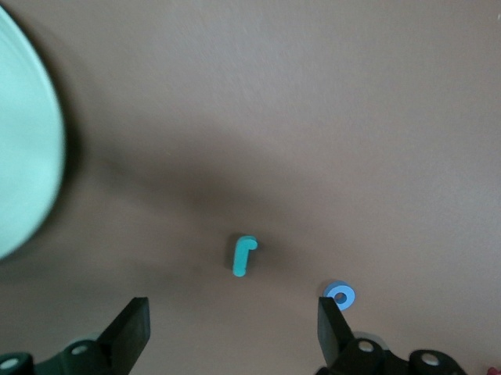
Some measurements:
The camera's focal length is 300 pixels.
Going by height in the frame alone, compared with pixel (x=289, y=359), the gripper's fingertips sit higher.
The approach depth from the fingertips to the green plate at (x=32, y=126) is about 4 centimetres.
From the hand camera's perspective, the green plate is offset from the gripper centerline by 10 centimetres up.
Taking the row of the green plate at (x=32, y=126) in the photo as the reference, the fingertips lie below it.
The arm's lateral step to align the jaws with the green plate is 13 centimetres left.
